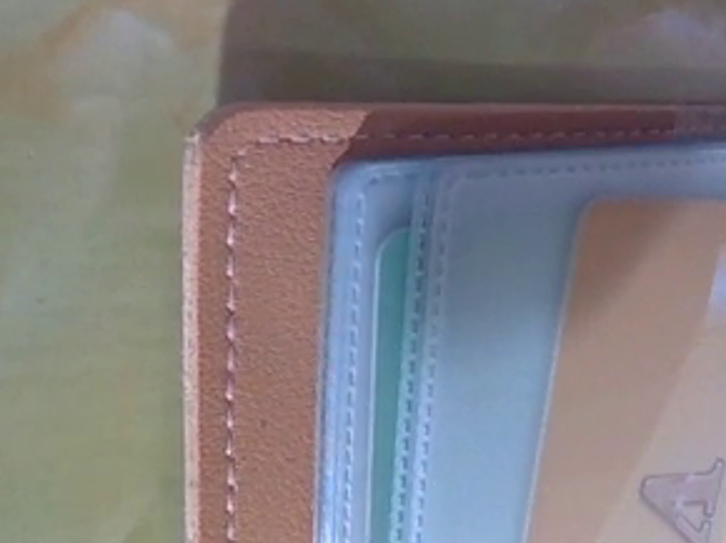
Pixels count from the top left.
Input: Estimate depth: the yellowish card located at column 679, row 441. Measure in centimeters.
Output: 12 cm
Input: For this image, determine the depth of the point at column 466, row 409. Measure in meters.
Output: 0.10 m
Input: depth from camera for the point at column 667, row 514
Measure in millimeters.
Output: 121 mm
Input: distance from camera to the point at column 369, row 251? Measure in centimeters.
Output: 9 cm
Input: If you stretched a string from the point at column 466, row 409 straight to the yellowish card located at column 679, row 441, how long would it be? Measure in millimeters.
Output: 34 mm
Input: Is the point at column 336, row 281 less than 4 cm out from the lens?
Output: no
